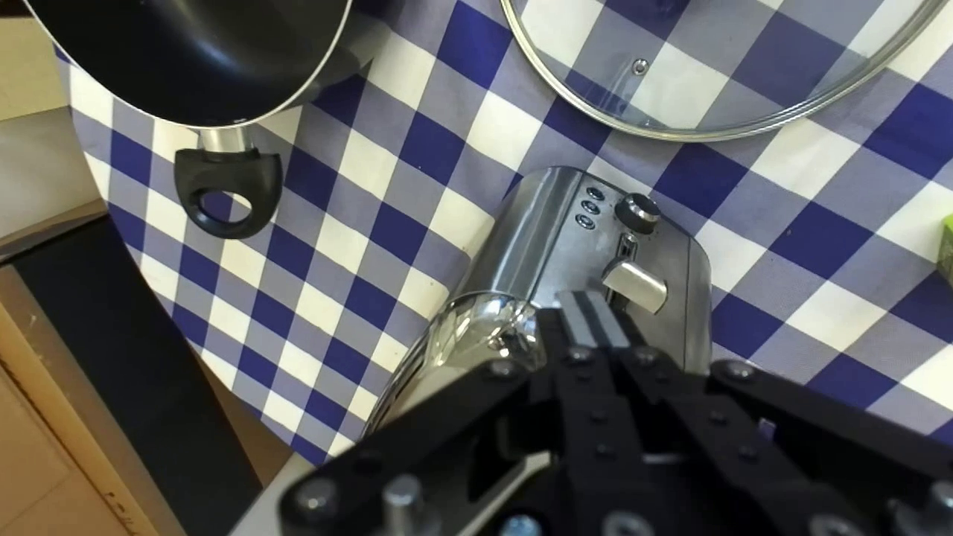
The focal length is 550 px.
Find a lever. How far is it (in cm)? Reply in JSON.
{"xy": [636, 284], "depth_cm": 25.0}
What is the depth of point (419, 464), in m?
0.09
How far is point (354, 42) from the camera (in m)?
0.32
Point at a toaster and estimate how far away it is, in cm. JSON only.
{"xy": [551, 252], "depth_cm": 29.1}
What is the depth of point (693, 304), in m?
0.29
